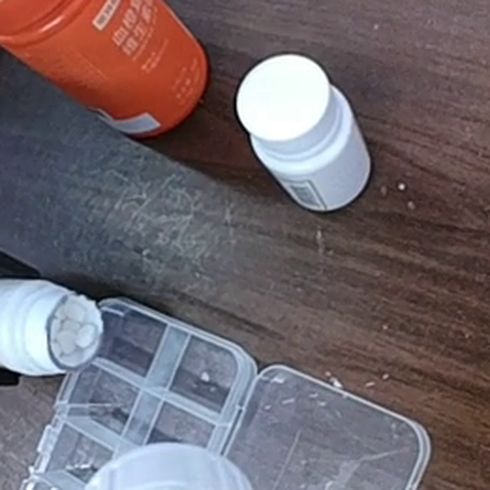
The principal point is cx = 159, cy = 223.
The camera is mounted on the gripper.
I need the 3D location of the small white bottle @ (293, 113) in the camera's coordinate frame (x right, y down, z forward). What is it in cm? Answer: [3.8, -3.1, 17.7]
